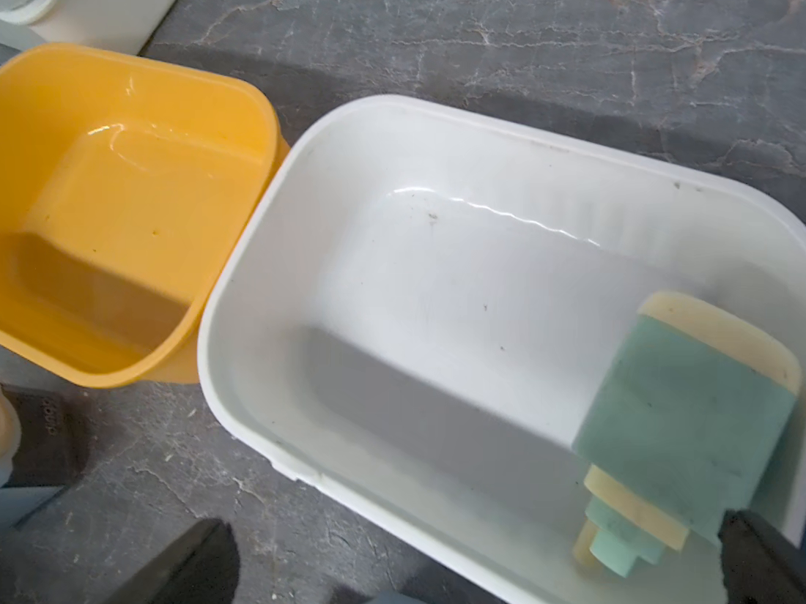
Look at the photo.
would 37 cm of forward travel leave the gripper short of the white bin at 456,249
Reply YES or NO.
NO
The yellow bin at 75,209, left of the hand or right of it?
left
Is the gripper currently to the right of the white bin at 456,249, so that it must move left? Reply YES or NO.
YES
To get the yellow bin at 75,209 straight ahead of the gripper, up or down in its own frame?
down
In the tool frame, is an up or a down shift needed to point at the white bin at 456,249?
down
